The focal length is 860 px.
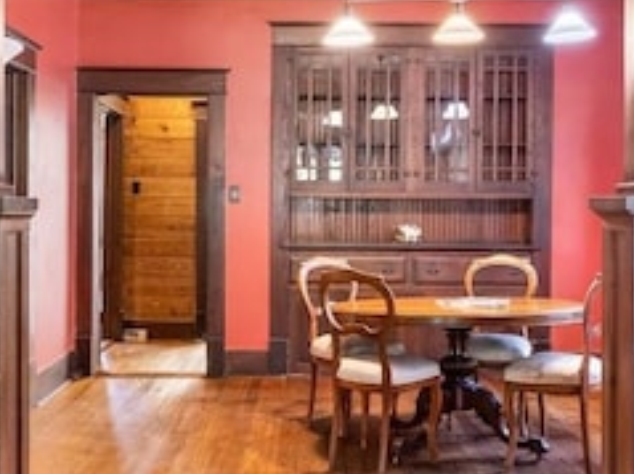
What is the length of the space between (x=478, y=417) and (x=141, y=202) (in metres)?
4.41

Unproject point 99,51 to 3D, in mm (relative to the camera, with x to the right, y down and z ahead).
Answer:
(-1558, -1334, 6135)

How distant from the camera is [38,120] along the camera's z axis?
5305 millimetres

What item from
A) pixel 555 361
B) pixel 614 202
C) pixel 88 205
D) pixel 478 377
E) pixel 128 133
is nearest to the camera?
pixel 614 202

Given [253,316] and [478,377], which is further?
[253,316]

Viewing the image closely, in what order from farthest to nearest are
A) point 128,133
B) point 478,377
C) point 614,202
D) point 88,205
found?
point 128,133 > point 88,205 > point 478,377 > point 614,202

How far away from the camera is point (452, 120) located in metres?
6.21

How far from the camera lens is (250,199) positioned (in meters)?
6.17

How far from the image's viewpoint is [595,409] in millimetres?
5262

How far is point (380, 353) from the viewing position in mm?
3771

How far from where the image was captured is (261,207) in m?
6.18

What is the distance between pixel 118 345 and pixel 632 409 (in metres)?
5.97

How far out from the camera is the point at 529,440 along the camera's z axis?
4242 mm

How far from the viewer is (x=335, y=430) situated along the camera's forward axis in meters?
3.97

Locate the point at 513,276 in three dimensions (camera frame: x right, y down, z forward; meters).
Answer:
(1.39, 0.28, 6.12)

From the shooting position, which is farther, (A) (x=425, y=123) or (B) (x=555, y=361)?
(A) (x=425, y=123)

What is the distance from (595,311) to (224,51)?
3.09 meters

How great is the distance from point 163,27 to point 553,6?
2.80m

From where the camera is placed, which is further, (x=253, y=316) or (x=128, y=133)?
(x=128, y=133)

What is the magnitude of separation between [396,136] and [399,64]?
0.51 m

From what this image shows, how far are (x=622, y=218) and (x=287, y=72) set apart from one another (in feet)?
13.7

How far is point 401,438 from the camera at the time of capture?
430cm

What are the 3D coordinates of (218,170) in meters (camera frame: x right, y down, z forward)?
(-0.70, -0.48, 6.14)
